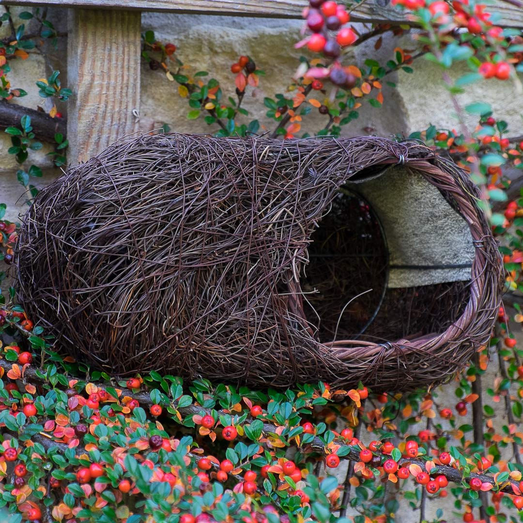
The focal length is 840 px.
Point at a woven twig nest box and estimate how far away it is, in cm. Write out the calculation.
Pixel: (250, 266)
Edges: (20, 252), (499, 269)
Size in pixels = √((499 - 20)² + (269 - 252)²) = 479 px
True size ≈ 29.0 cm
Depth = focal length · true size / size in pixels = 840 · 29.0 / 479 = 50.9 cm
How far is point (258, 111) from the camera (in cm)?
68.4
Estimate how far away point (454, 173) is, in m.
0.560
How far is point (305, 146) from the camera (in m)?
0.523
